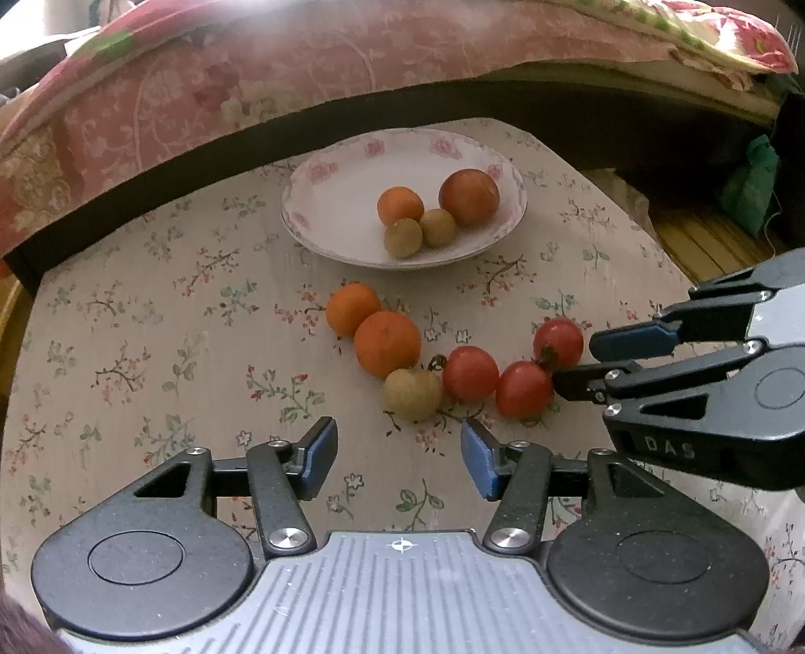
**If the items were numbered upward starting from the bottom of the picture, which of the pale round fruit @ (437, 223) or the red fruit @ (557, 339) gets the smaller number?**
the red fruit

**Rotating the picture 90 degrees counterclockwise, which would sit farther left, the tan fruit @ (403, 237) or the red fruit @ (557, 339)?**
the tan fruit

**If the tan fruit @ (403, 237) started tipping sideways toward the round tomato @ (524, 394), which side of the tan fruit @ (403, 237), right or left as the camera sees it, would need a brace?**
right

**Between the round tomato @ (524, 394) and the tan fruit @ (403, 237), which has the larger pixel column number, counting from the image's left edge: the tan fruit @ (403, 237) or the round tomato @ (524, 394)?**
the round tomato

